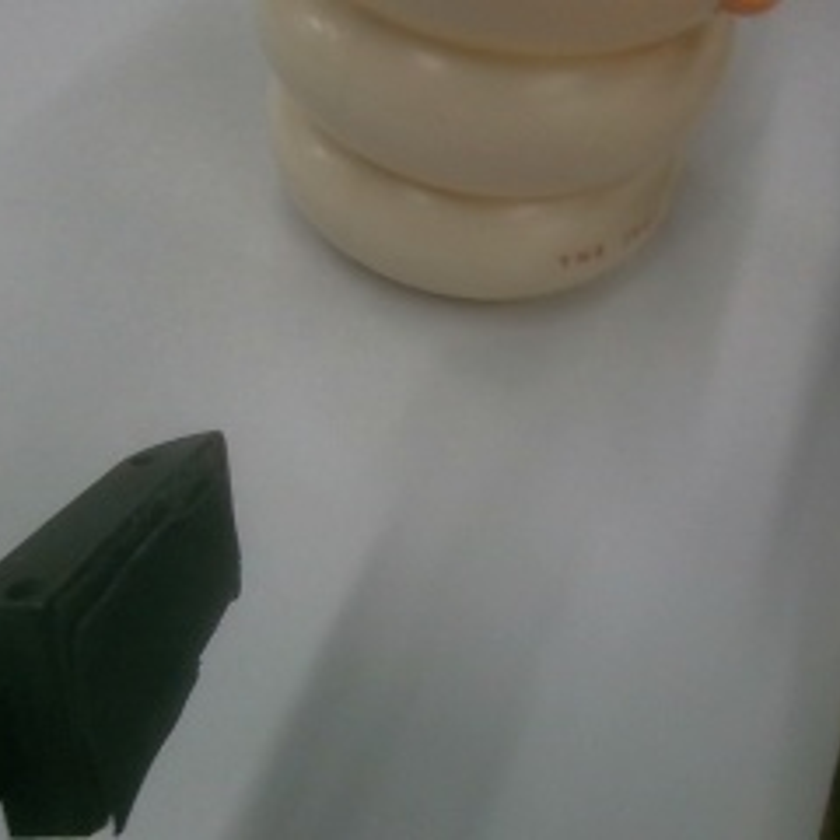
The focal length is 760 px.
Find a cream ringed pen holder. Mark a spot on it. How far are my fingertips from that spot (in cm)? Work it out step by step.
Where the fingertips would meet: pixel (541, 470), depth ≈ 11.4 cm
Cream ringed pen holder: pixel (484, 131), depth ≈ 13.8 cm
Forward = object depth - fingertip depth = 13.8 - 11.4 = 2.4 cm
Right of the fingertips ≈ -0.8 cm
Down from the fingertips ≈ -6.0 cm
Distance = √(forward² + right² + down²) = √(2.4² + (-0.8)² + (-6.0)²) = 6.5 cm
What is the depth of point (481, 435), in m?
0.169
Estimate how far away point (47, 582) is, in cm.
6.1
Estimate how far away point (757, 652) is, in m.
0.151
